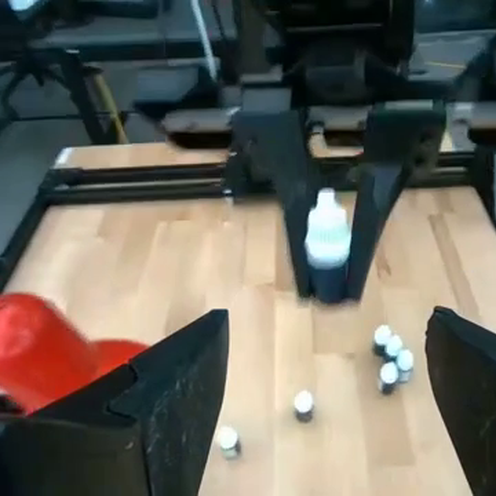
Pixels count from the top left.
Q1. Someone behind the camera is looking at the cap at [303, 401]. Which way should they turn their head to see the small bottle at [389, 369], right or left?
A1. right

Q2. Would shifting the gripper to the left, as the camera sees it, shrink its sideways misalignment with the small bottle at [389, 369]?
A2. no

